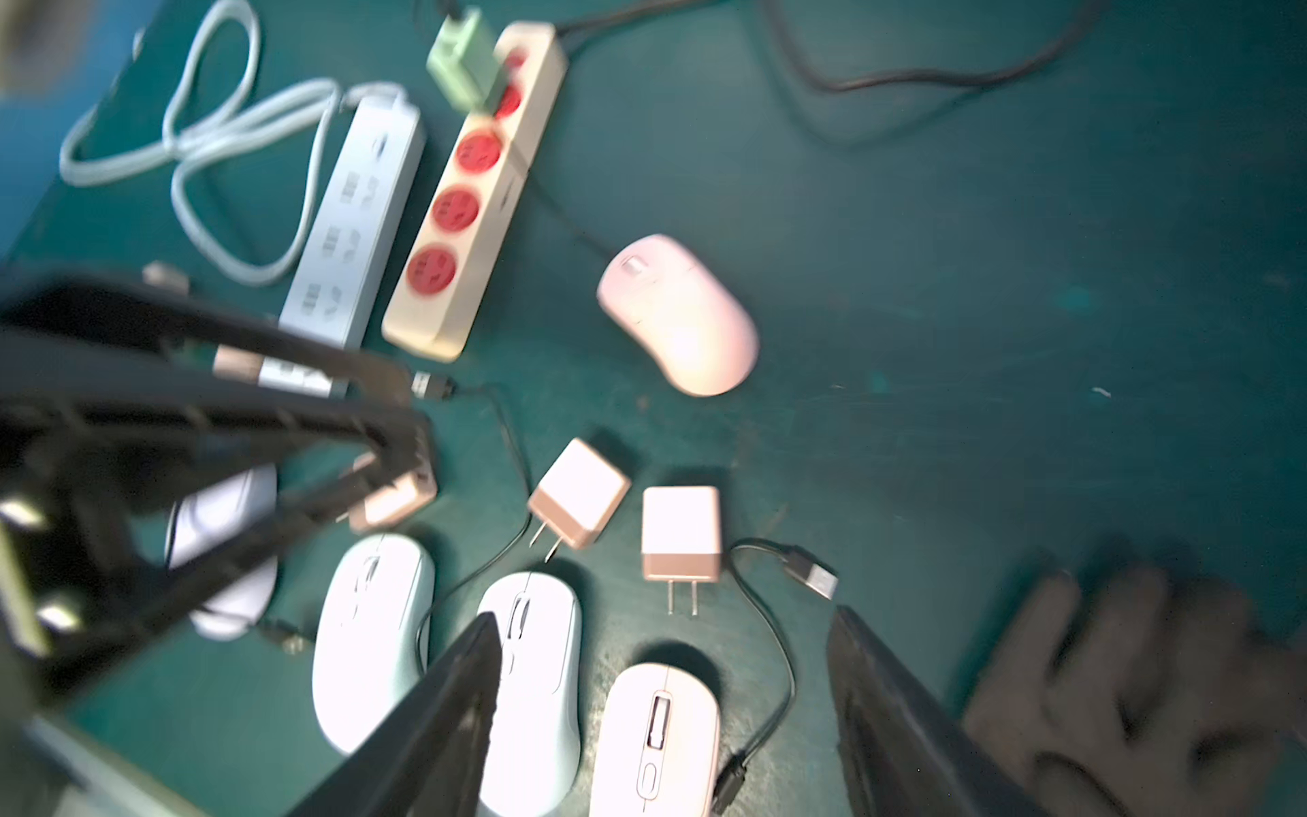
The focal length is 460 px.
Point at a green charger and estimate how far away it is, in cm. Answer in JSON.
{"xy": [463, 60], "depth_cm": 30.3}
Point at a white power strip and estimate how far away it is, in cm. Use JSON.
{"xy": [354, 219], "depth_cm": 33.7}
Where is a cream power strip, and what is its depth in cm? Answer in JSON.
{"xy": [475, 191], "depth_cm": 32.5}
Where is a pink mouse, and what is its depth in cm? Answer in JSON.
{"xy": [678, 316], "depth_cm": 27.7}
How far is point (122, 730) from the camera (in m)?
0.30
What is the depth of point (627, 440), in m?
0.29
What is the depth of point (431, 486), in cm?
29.8
